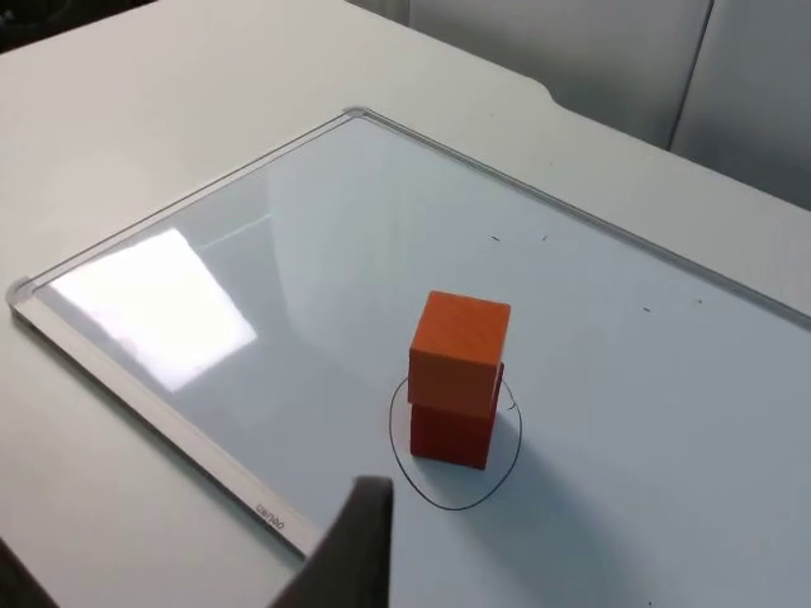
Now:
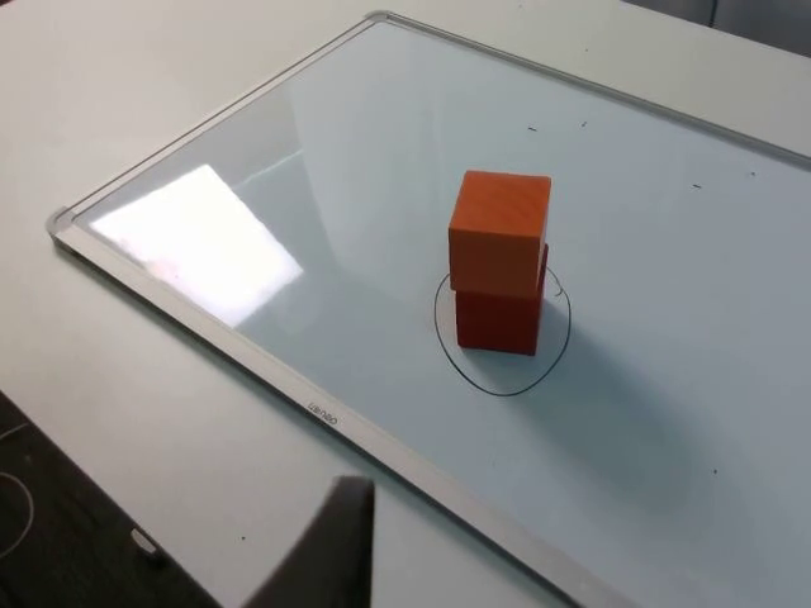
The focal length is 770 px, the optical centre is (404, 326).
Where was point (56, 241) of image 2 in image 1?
[14, 312]
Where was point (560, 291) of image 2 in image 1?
[513, 405]
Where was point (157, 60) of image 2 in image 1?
[135, 132]
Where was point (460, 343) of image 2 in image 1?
[412, 452]
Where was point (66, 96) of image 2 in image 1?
[39, 161]
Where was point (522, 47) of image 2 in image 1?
[491, 155]
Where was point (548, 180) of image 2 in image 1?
[507, 308]
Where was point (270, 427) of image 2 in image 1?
[214, 527]
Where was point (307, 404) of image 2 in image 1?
[255, 506]
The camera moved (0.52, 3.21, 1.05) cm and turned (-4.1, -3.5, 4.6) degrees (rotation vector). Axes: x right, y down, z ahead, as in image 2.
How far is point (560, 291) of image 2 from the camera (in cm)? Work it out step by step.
Match in image 1: (513, 405)
Lens distortion: small
Corrected for the turn = (513, 405) rotated by (4.1, 3.5, -4.6) degrees = (565, 339)
Parallax in y = 339 - 291 = 48 px
Pixels from centre = 339 - 326 = 13 px
Depth = (focal length · move down - pixels from centre · move ahead) / parallax = (770 · 3.21 - 13 · 1.05) / 48 = (2471.7 - 13.65) / 48 = 2458.05 / 48 = 51.2 cm
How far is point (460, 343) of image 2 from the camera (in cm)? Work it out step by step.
Match in image 1: (412, 452)
Lens distortion: small
Corrected for the turn = (412, 452) rotated by (4.1, 3.5, -4.6) degrees = (467, 393)
Parallax in y = 393 - 343 = 50 px
Pixels from centre = 393 - 326 = 67 px
Depth = (focal length · move down - pixels from centre · move ahead) / parallax = (770 · 3.21 - 67 · 1.05) / 50 = (2471.7 - 70.35) / 50 = 2401.35 / 50 = 48.0 cm
